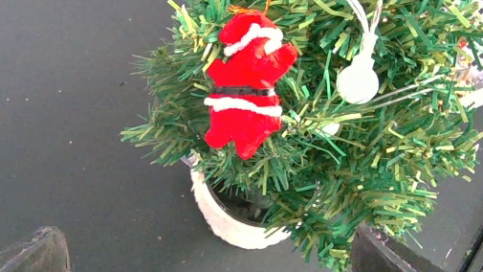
**Question:** Suppose this picture is shown in an ordinary, unmirrored preview. Does the red Santa ornament near x=243, y=102 appear on the left or right side of the white ball near x=358, y=86?
**Answer:** left

**Question:** Split the photo with one vertical cut so the red Santa ornament near x=243, y=102 and the white ball near x=358, y=86 land in different parts: is the red Santa ornament near x=243, y=102 in the right or left part?
**Answer:** left

